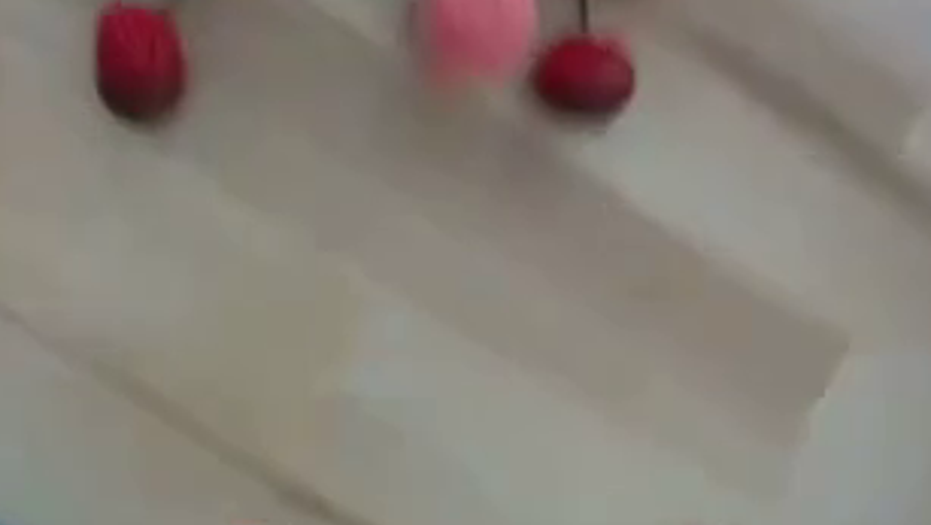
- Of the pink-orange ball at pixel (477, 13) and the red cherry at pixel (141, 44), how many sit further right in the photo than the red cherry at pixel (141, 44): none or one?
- One
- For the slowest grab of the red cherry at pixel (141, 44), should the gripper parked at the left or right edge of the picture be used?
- Right
